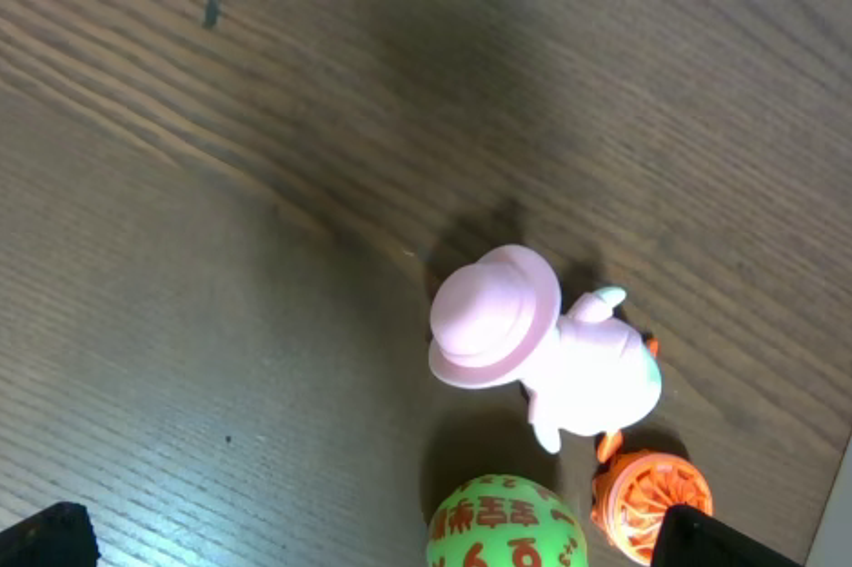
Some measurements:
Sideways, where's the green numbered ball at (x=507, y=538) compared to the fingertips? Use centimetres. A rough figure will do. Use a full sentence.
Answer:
The side offset from the fingertips to the green numbered ball at (x=507, y=538) works out to 6 cm to the right.
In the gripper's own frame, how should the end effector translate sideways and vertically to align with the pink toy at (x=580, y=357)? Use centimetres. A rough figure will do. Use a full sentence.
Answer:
The gripper should go 9 cm to the right and 5 cm down.
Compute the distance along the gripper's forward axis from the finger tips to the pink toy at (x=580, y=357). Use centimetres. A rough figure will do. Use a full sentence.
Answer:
Projected onto the approach axis, the distance from the fingertips to the pink toy at (x=580, y=357) comes to 15 cm.
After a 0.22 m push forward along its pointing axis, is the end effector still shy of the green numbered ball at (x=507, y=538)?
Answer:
no
